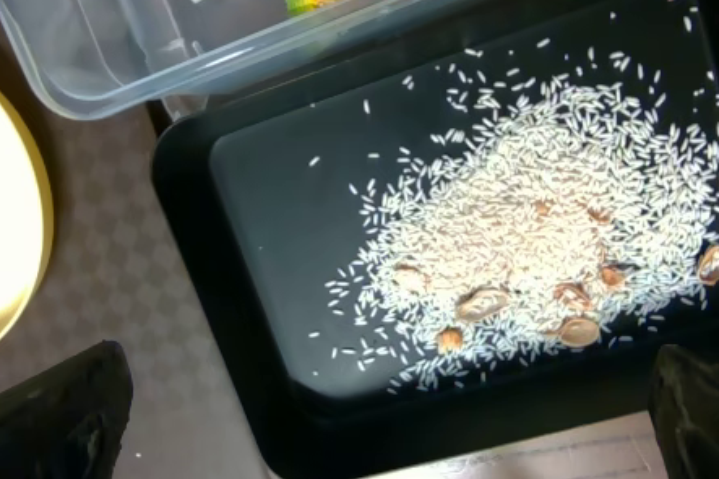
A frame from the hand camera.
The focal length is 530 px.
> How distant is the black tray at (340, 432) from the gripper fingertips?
21.4cm
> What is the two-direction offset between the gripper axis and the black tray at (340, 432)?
2.4cm to the left, 16.4cm down
